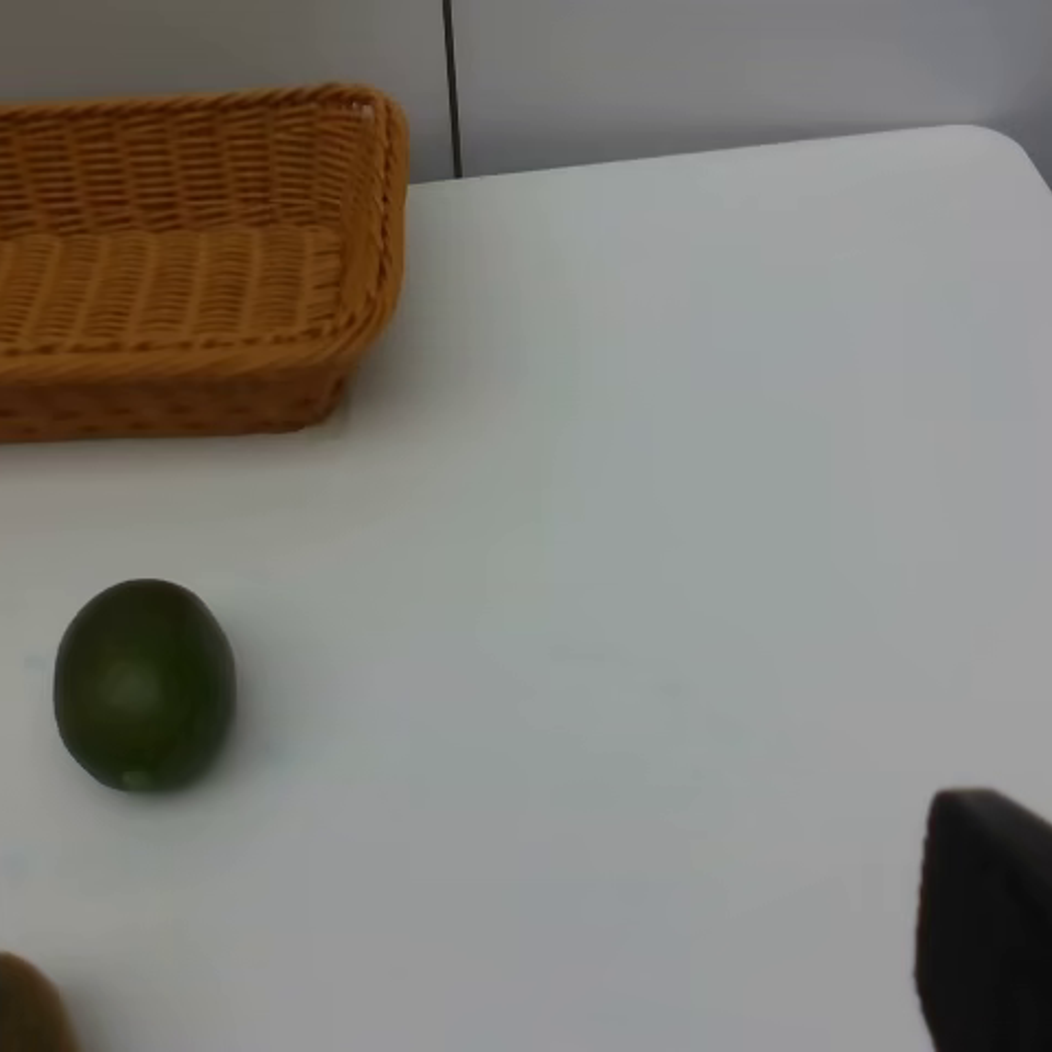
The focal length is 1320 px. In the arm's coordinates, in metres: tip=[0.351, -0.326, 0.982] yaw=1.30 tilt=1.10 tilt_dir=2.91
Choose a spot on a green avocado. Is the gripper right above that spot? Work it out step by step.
Green avocado: pixel (143, 682)
Going straight down, the gripper lands: below the picture
Gap right in the picture ≈ -0.102 m
Gap up in the picture ≈ 0.176 m
Picture right, in the arm's axes = (cos(yaw), sin(yaw)) = (cos(1.30), sin(1.30)) = (0.267, 0.964)
Picture up, in the arm's axes = (-sin(yaw), cos(yaw)) = (-0.964, 0.267)
Move = gap right × picture right + gap up × picture up = -0.102 × (0.267, 0.964) + 0.176 × (-0.964, 0.267) = (-0.197, -0.051) m
New position = tip + move = (0.351, -0.326) + (-0.197, -0.051) = (0.154, -0.377) m
Length of the move = √((-0.197)² + (-0.051)²) = 0.203 m
Lined up (within 0.02 m)? 0.203 ≥ 0.02, so no
